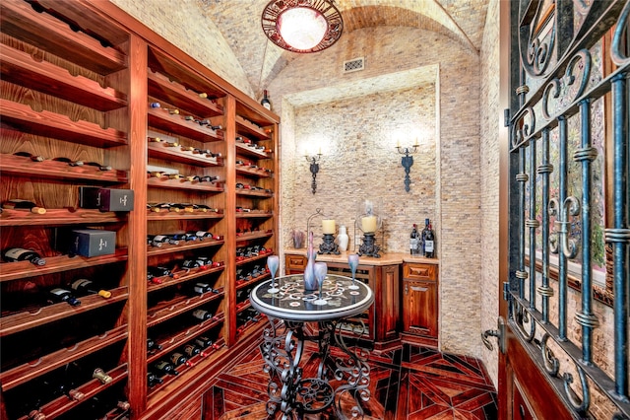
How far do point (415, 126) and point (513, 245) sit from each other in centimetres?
308

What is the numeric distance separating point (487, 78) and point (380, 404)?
127 inches

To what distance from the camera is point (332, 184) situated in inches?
160

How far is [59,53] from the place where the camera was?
1.75m

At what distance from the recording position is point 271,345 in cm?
231

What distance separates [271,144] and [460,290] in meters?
3.19

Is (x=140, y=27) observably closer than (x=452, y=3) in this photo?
Yes

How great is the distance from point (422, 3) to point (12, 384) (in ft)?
14.7

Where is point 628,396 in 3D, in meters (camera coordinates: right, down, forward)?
(0.58, 0.34, 0.47)

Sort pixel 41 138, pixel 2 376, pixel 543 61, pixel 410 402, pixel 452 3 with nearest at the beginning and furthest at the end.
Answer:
pixel 543 61 < pixel 2 376 < pixel 41 138 < pixel 410 402 < pixel 452 3

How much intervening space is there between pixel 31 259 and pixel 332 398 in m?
2.13

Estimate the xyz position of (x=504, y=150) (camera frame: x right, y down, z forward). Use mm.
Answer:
(772, -242, 1036)

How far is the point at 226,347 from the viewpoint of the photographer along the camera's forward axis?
9.01 ft

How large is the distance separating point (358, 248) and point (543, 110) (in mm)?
3151

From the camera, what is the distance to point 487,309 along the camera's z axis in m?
2.51

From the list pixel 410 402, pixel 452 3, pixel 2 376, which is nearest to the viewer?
pixel 2 376

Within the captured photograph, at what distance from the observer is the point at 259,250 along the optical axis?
11.8 ft

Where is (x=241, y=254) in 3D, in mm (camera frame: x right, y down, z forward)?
(-944, 576, 3275)

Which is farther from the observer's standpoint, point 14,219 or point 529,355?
point 14,219

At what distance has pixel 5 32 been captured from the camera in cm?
153

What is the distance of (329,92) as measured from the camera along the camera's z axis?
12.6 feet

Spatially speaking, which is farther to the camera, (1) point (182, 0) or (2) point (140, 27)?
(1) point (182, 0)

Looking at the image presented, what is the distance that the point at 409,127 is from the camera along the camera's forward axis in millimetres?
3682
